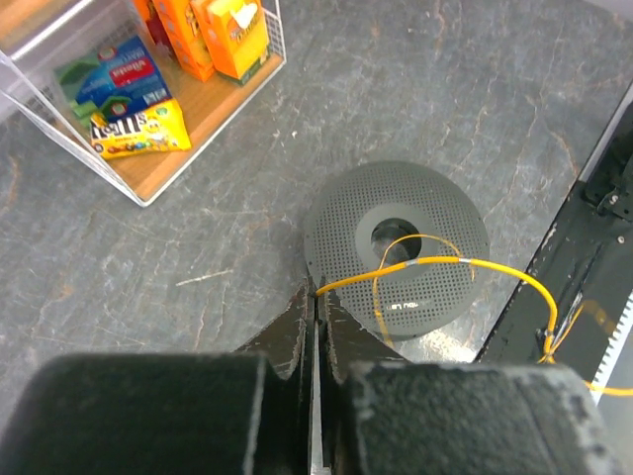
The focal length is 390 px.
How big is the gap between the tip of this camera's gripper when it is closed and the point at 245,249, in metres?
0.347

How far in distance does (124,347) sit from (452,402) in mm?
486

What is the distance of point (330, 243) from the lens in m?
0.415

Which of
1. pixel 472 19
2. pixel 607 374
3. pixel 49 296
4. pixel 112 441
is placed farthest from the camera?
pixel 472 19

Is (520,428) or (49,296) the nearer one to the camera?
(520,428)

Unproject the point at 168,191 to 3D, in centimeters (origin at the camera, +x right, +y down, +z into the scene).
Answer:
(-20.4, -6.2, 51.1)

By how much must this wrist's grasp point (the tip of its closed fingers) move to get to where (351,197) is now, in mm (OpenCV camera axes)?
(35, -65, 285)

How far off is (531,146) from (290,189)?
342 millimetres

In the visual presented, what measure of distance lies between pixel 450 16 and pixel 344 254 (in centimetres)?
47.3

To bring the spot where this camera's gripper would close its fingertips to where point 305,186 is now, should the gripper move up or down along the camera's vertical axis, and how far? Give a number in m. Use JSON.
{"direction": "up", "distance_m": 0.088}

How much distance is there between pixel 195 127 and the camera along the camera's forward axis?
531mm

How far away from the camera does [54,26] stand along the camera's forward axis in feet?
0.968

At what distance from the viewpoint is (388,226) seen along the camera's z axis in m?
0.446

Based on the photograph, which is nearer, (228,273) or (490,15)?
(228,273)

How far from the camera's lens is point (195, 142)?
1.722 feet

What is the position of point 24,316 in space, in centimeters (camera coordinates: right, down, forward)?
(-35.2, 9.2, 45.2)

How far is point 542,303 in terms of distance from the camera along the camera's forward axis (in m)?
0.459

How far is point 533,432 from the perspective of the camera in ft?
0.098

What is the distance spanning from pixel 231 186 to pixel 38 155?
0.276 meters

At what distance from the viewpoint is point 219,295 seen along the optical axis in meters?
0.462

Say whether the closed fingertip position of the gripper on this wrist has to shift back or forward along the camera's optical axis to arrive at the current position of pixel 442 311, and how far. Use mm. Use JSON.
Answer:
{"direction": "forward", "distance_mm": 240}

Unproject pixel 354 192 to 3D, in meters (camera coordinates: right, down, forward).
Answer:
(0.036, -0.051, 0.436)

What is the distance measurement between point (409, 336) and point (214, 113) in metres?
0.393

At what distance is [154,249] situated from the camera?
1.582 ft

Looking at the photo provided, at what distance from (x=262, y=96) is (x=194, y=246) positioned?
0.801ft

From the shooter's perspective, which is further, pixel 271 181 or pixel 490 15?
pixel 490 15

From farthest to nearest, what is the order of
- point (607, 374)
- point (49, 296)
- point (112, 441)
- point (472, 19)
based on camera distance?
point (472, 19), point (49, 296), point (607, 374), point (112, 441)
